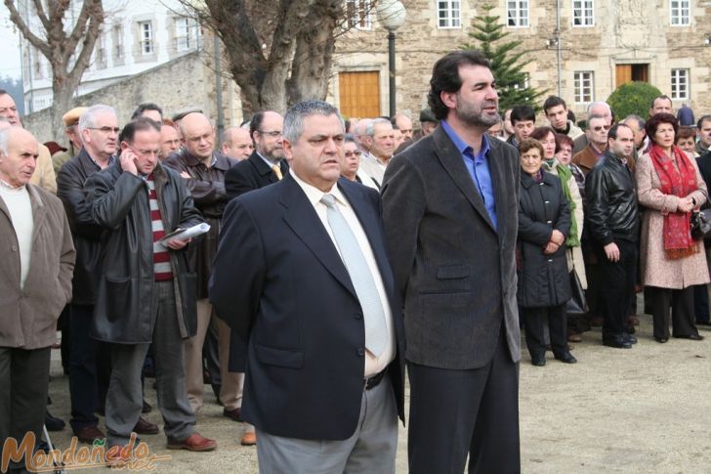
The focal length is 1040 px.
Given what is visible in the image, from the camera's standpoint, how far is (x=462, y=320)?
468cm

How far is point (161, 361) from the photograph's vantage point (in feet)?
22.7

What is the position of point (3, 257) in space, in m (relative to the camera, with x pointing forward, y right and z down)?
(5.91, -2.00, 0.12)

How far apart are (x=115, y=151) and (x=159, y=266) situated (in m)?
1.14

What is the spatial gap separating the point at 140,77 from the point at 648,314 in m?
31.6

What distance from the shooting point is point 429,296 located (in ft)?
15.5

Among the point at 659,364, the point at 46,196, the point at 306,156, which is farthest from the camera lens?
the point at 659,364

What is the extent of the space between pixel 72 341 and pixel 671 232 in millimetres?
5948

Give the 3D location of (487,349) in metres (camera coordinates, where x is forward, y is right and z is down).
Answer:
(4.70, 0.60, 0.51)

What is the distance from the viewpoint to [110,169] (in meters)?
6.82

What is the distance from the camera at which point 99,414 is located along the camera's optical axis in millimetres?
7965

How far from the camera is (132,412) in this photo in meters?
6.75

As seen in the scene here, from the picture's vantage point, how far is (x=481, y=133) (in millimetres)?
4879

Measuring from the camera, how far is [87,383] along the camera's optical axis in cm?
746

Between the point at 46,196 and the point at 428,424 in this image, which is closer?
the point at 428,424

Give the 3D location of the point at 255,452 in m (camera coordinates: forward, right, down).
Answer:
(6.86, -0.66, 1.43)

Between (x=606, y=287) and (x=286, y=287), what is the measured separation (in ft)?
22.2

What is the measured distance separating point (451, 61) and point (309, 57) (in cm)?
1098

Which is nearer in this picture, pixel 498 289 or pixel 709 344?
pixel 498 289

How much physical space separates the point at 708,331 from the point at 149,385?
5897 mm

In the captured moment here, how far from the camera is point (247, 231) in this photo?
13.6ft

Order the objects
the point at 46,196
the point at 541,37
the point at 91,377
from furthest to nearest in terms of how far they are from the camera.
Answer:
the point at 541,37 → the point at 91,377 → the point at 46,196
